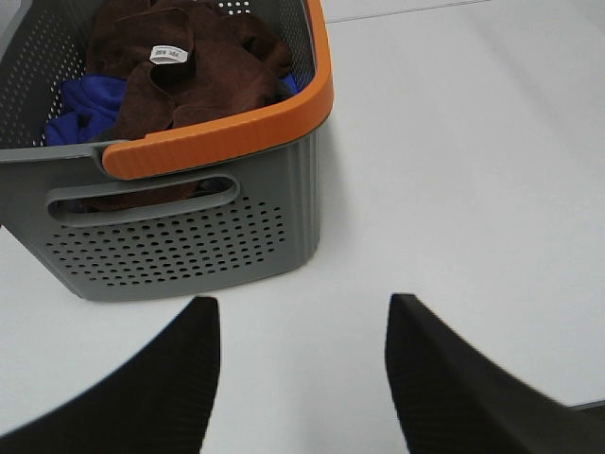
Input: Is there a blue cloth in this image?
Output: Yes.
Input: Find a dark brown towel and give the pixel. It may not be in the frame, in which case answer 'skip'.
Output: <189, 70>
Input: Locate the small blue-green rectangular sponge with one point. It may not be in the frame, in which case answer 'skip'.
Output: skip
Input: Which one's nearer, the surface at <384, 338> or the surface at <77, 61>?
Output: surface at <384, 338>
